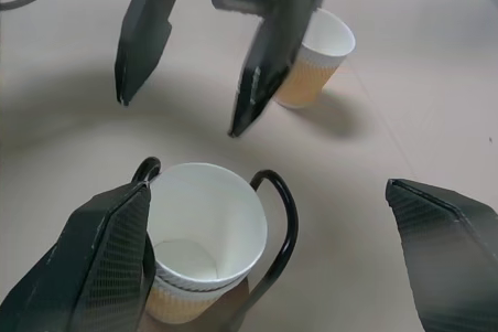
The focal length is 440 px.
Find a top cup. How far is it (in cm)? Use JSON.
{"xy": [207, 226], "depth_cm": 28.2}
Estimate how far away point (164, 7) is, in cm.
21.1
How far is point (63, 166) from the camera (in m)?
0.353
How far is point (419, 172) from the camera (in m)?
0.452
